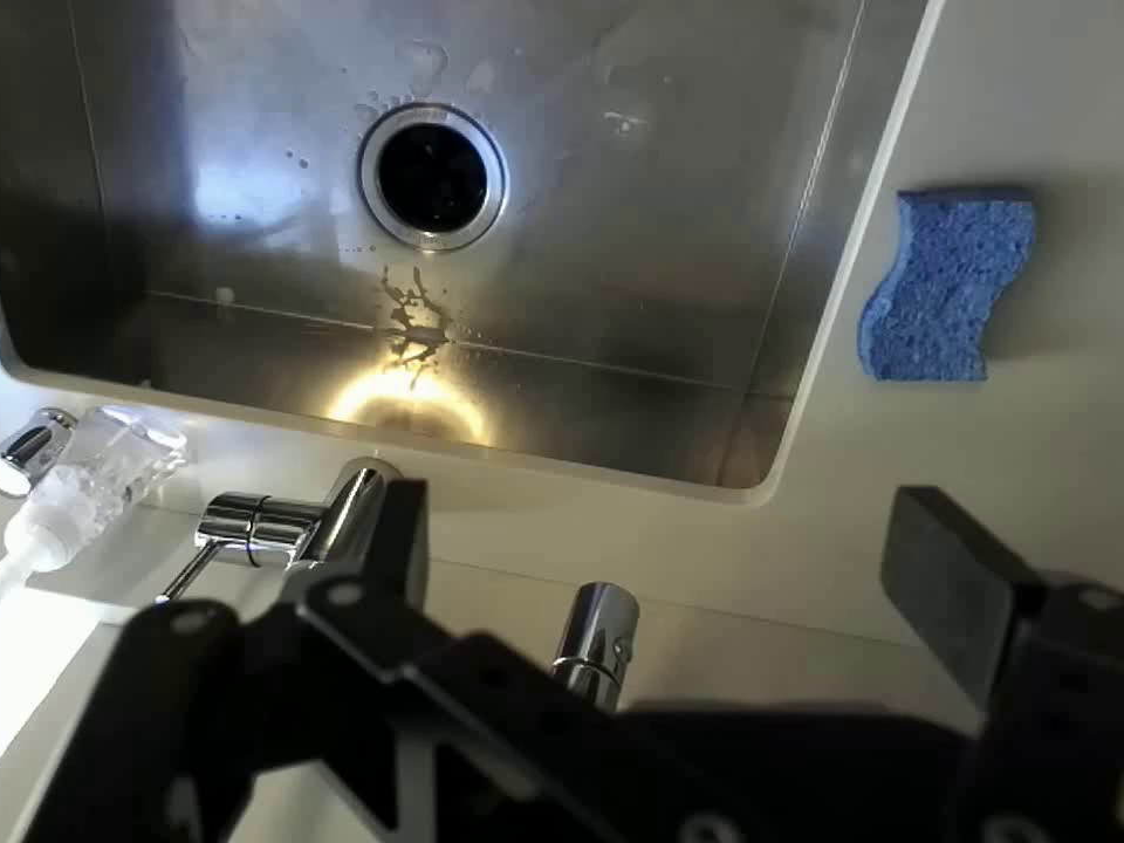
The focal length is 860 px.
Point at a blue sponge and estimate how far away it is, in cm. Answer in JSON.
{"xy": [964, 226], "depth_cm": 44.3}
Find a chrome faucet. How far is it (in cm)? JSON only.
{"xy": [261, 530], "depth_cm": 56.5}
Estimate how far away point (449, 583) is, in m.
0.64
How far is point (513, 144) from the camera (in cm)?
65.0
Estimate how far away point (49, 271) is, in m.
0.68
